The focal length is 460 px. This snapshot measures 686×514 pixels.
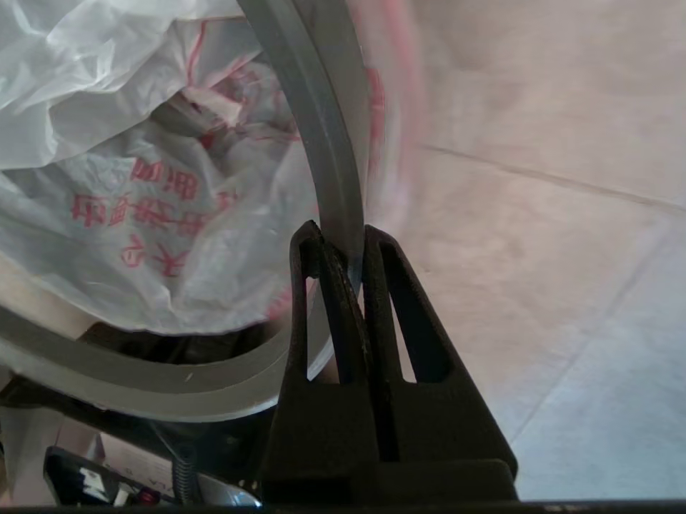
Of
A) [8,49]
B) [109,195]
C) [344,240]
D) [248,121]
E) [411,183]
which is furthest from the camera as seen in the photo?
[411,183]

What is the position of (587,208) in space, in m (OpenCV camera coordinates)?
(0.225, -0.045, 0.432)

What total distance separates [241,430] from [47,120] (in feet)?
1.172

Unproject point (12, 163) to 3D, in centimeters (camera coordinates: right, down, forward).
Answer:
(-15.7, -4.4, 20.6)

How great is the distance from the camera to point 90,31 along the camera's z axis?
0.646 ft

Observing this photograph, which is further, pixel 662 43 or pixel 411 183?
pixel 411 183

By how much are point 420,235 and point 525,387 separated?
0.264 meters

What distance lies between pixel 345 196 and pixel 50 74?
0.533 feet

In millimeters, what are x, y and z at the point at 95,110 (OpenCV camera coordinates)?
(-124, -73, 221)

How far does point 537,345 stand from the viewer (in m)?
0.550

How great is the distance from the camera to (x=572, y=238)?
455 millimetres

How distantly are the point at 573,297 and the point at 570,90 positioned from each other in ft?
0.726

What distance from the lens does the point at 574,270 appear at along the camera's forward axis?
1.561 feet

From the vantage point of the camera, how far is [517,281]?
501mm

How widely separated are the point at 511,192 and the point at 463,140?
0.230 feet

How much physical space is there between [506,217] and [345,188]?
375 mm

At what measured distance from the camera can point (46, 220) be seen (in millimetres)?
224

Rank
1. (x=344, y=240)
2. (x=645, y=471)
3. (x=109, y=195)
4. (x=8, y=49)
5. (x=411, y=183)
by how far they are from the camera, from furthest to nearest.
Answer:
1. (x=645, y=471)
2. (x=411, y=183)
3. (x=109, y=195)
4. (x=8, y=49)
5. (x=344, y=240)

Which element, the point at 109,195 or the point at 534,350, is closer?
the point at 109,195

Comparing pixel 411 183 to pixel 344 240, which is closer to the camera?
pixel 344 240

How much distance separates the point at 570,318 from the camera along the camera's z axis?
51.2 cm

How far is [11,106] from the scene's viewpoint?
7.65 inches

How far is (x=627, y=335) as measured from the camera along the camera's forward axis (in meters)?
0.505
